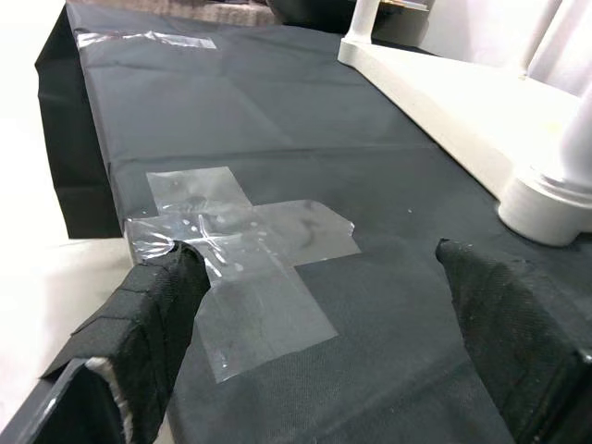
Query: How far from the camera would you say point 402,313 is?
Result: About 19.0cm from the camera.
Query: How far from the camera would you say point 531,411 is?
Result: About 6.8cm from the camera.
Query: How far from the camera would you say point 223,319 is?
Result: About 16.7cm from the camera.
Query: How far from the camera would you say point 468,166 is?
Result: About 35.9cm from the camera.
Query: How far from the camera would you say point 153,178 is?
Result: About 24.8cm from the camera.
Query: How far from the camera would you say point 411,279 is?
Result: About 21.2cm from the camera.
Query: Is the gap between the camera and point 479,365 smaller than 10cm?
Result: Yes
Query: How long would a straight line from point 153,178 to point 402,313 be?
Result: Approximately 17.6cm.
